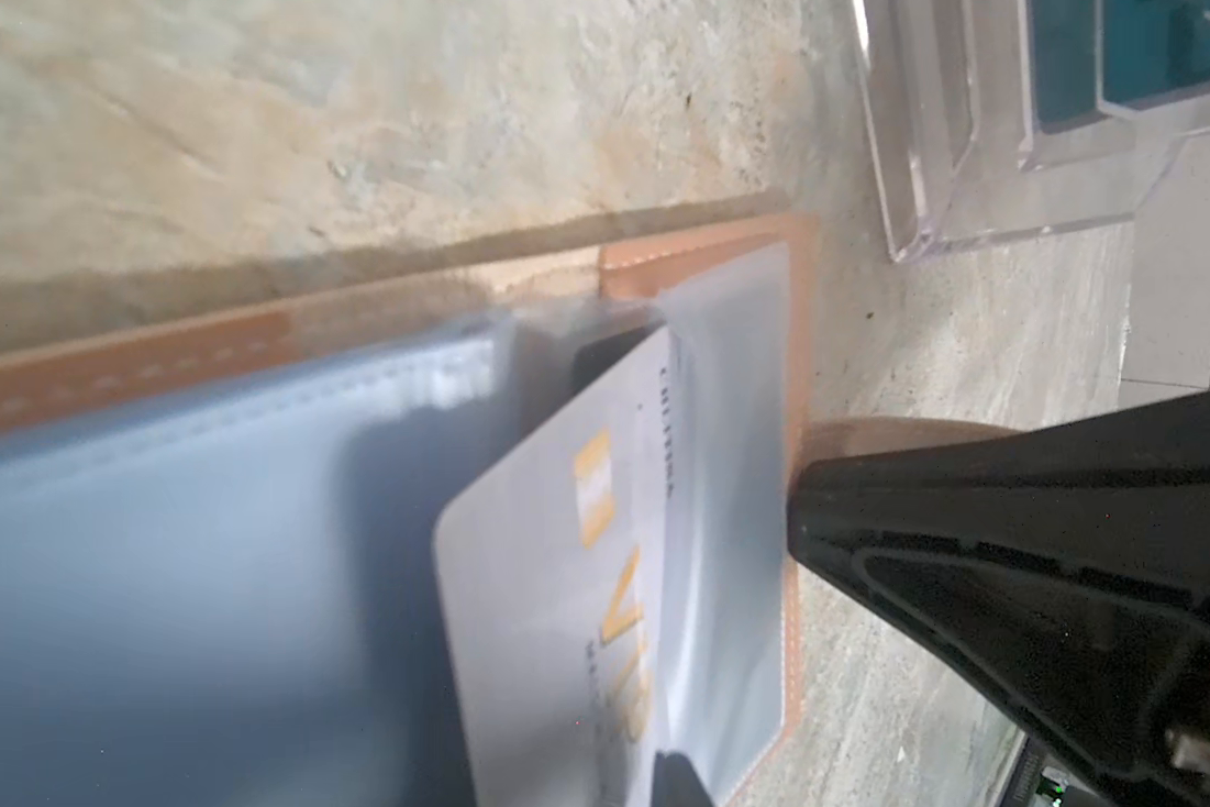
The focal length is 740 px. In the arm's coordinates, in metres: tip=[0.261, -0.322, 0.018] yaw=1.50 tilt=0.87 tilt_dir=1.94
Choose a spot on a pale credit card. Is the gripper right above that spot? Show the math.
Pale credit card: pixel (557, 584)
Going straight down, the gripper lands at: (586, 779)
Offset right in the image ~ -0.005 m
Offset up in the image ~ 0.027 m
Image right, in the arm's axes = (cos(yaw), sin(yaw)) = (cos(1.50), sin(1.50)) = (0.071, 0.997)
Image up, in the arm's axes = (-sin(yaw), cos(yaw)) = (-0.997, 0.071)
Move = offset right * image right + offset up * image up = -0.005 * (0.071, 0.997) + 0.027 * (-0.997, 0.071) = (-0.027, -0.003) m
Goal = tip + move = (0.261, -0.322) + (-0.027, -0.003) = (0.234, -0.325) m
Length of the move = sqrt((-0.027)**2 + (-0.003)**2) = 0.027 m
Lined up (within 0.02 m)? 0.027 >= 0.02, so no
